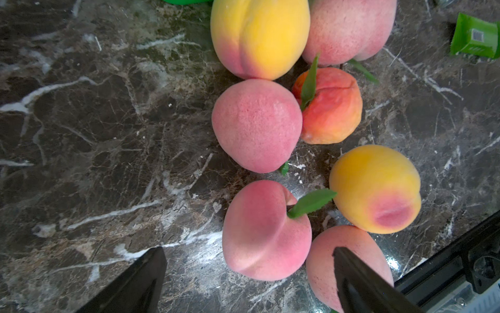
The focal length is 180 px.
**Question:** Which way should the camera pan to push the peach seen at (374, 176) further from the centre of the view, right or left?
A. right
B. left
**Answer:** B

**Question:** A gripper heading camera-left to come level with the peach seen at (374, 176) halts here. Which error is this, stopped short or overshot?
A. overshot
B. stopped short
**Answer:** A

